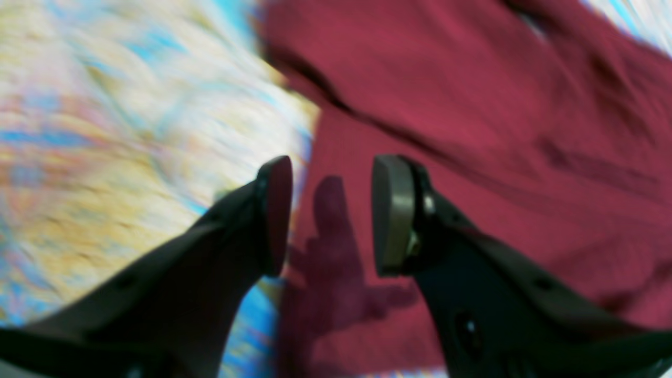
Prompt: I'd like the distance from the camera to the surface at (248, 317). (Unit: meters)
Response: 0.183 m

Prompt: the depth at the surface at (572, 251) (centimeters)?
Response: 20.7 cm

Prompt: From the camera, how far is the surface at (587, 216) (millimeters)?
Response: 210 mm

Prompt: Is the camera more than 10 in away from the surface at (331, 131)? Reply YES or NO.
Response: NO

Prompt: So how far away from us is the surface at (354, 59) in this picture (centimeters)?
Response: 18.8 cm

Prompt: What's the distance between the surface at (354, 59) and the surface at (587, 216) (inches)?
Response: 8.1 in

